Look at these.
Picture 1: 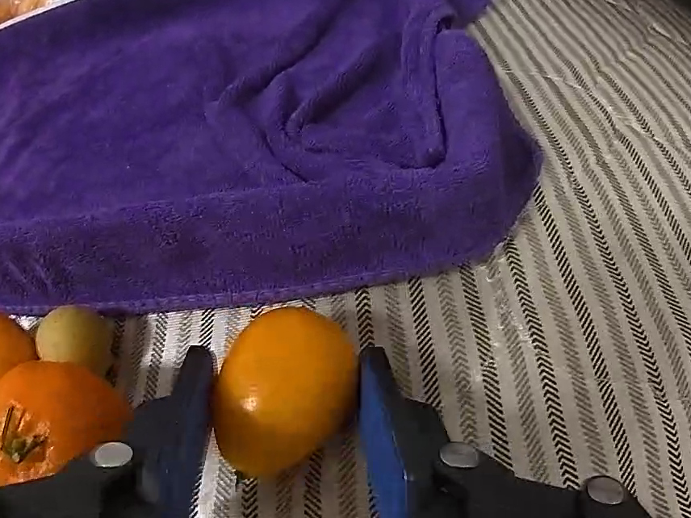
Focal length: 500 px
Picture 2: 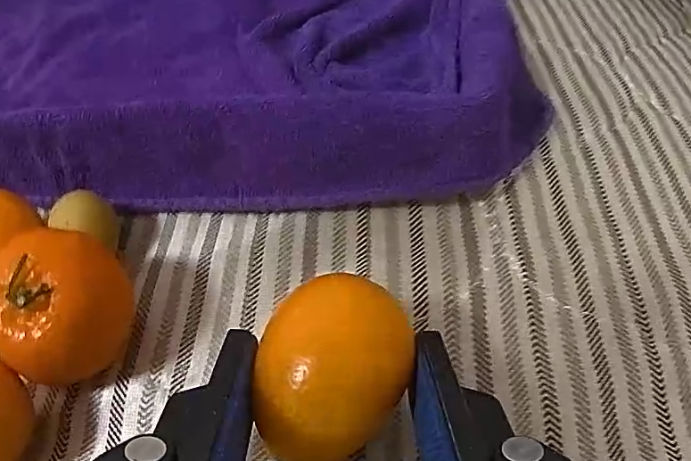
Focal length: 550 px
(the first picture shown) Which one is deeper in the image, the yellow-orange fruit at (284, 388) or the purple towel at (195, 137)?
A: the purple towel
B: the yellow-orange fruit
A
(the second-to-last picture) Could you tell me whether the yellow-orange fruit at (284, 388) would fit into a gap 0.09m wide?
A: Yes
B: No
A
